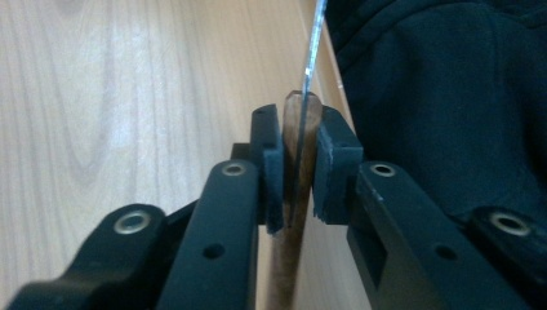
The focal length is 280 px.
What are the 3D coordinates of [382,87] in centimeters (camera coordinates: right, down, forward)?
(6.6, -4.1, 16.9)

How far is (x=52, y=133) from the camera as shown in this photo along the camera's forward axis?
14.8 cm

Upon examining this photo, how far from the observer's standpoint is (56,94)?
15.2cm

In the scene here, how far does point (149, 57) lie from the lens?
159 mm

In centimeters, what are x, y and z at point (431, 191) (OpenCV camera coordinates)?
(9.1, 2.1, 16.1)

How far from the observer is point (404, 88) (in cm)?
16.4

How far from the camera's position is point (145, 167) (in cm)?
14.8

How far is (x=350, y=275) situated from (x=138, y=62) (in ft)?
0.541

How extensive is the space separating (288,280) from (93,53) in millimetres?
159

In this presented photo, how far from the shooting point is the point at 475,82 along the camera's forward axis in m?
0.156

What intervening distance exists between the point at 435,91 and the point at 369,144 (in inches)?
1.83

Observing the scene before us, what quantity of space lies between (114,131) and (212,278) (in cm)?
13.1

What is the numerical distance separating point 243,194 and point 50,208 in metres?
0.129

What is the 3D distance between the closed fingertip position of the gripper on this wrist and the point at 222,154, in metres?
0.056

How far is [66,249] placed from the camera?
138 millimetres

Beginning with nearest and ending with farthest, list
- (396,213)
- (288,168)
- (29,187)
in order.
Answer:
(396,213), (288,168), (29,187)

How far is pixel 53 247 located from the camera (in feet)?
0.453

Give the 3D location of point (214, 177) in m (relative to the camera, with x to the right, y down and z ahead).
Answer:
(-0.016, 0.006, 0.076)

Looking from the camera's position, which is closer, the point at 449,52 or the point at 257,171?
the point at 257,171

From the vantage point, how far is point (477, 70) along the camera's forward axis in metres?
0.156

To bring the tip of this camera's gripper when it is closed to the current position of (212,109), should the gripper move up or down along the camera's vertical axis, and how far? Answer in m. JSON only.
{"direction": "up", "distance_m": 0.021}

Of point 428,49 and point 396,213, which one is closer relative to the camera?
point 396,213

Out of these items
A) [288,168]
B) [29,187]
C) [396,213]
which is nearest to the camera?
[396,213]

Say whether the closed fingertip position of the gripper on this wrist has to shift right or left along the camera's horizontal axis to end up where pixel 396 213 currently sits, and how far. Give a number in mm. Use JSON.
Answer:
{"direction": "right", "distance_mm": 23}

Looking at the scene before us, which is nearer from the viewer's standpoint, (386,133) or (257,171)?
(257,171)

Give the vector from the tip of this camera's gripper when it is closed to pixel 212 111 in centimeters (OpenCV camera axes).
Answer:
(-3.9, -2.0, 4.9)

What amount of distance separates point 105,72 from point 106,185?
63mm
